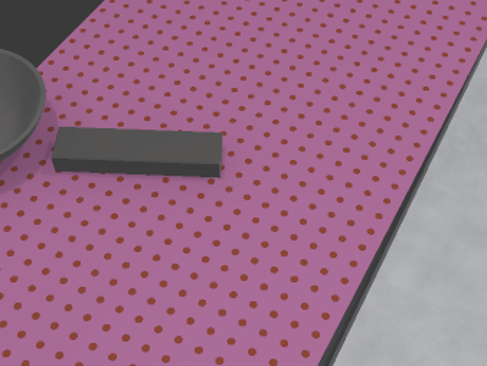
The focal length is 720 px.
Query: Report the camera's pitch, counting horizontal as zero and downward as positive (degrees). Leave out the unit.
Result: 52
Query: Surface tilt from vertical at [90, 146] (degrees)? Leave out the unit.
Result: 90
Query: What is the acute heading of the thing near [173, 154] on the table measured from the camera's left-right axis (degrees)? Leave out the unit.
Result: 3
